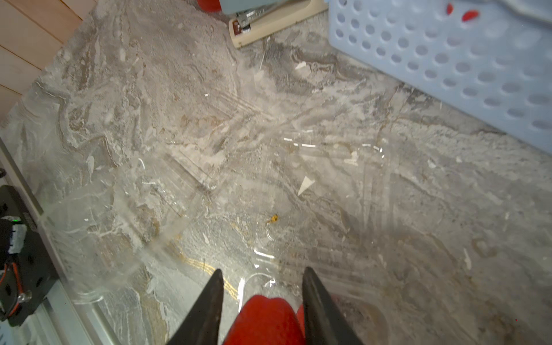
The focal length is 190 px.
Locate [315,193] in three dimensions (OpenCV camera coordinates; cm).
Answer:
(4.8, 2.0, 18.2)

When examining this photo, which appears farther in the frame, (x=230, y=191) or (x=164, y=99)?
(x=164, y=99)

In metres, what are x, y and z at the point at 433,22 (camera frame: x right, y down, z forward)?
(0.122, -0.100, 0.140)

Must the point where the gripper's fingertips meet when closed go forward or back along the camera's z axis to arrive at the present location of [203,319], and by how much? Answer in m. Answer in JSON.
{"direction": "back", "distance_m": 0.028}

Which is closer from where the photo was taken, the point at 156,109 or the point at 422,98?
the point at 422,98

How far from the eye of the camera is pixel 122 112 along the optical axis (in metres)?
0.287

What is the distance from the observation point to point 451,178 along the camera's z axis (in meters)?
0.157

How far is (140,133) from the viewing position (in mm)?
264

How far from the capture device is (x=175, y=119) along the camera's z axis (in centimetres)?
25.5

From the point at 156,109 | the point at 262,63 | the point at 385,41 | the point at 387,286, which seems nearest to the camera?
the point at 387,286

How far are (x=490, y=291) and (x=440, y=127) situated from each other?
11.9cm

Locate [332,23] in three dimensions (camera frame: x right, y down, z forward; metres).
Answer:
(0.071, -0.144, 0.202)

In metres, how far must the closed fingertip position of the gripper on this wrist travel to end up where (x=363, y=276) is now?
0.102

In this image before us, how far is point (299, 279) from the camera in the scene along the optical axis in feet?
0.541

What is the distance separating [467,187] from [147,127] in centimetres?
34.7

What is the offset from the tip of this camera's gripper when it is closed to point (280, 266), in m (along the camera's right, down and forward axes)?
(0.013, 0.029, 0.077)

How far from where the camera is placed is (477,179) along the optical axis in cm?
15.3

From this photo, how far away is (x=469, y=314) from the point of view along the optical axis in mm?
133

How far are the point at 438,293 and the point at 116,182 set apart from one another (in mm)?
343

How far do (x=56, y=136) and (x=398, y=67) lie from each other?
48.5 centimetres

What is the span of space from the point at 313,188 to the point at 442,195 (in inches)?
4.00

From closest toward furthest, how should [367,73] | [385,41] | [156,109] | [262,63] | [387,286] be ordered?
[387,286] < [385,41] < [367,73] < [262,63] < [156,109]

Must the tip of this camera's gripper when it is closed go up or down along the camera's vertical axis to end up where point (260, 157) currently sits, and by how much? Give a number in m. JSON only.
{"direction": "up", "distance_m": 0.063}

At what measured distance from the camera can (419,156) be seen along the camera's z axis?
168 millimetres

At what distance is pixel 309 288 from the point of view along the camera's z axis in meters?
0.086

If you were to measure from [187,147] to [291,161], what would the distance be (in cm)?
13.0
